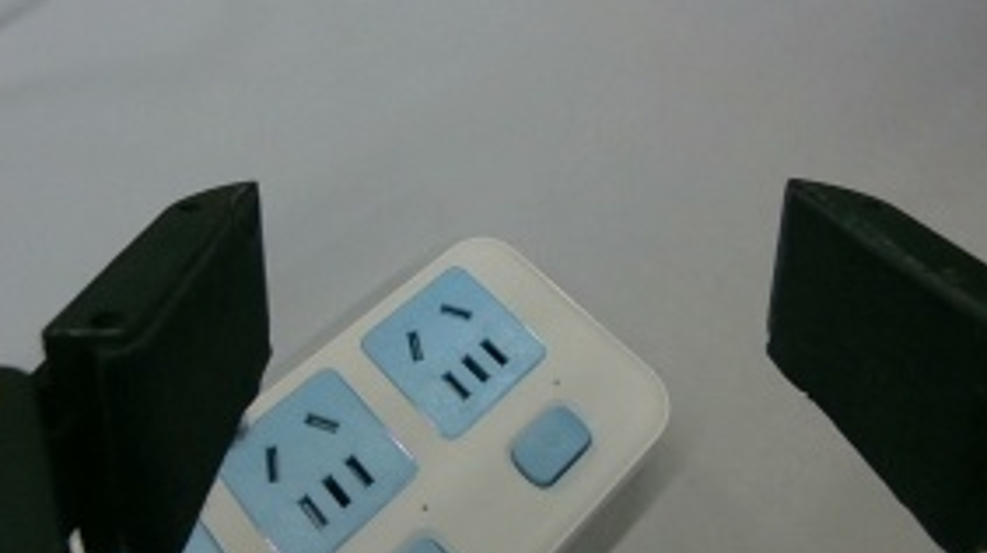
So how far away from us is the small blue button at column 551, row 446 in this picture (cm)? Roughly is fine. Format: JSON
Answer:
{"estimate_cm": 17}
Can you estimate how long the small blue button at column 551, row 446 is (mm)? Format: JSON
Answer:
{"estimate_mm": 18}
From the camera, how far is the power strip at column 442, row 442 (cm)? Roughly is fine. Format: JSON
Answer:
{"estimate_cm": 17}
